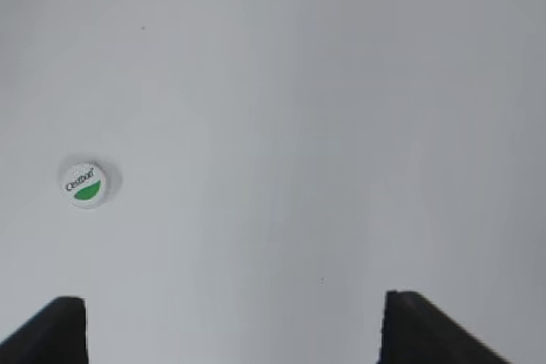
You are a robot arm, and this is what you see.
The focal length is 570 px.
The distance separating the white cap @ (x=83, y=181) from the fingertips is 29.5 centimeters.
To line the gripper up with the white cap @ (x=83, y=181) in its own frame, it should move 10.0 centimeters to the left and 6.6 centimeters down.
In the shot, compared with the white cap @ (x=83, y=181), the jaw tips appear lower.
